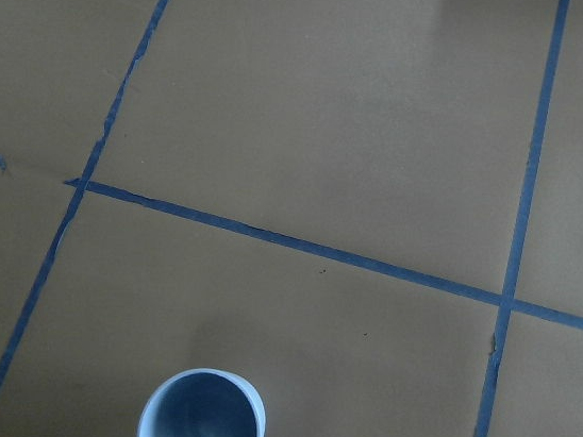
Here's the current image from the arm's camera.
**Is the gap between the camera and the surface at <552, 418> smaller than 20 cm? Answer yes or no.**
no

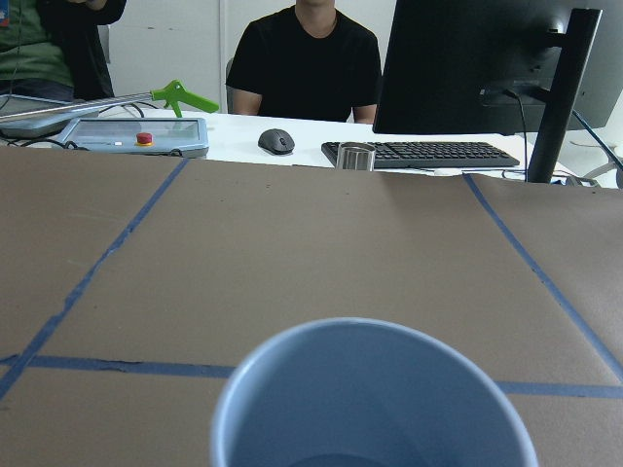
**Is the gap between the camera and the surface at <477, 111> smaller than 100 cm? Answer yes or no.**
yes

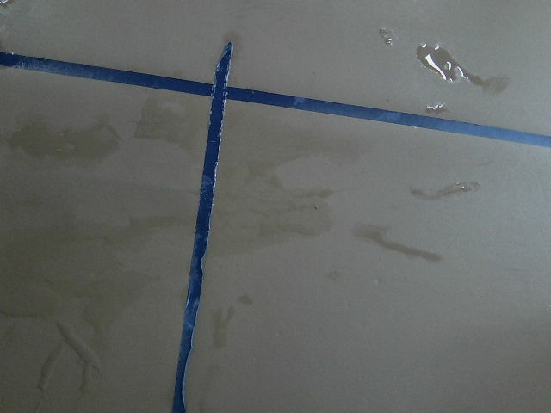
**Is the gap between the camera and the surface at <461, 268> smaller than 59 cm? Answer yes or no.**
yes

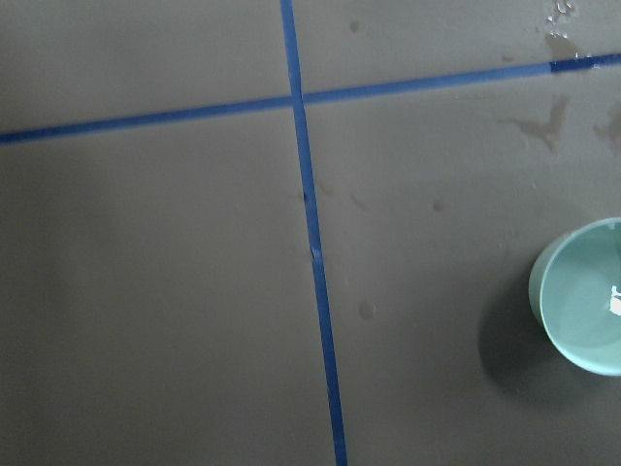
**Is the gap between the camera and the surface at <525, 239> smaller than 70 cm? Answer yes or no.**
yes

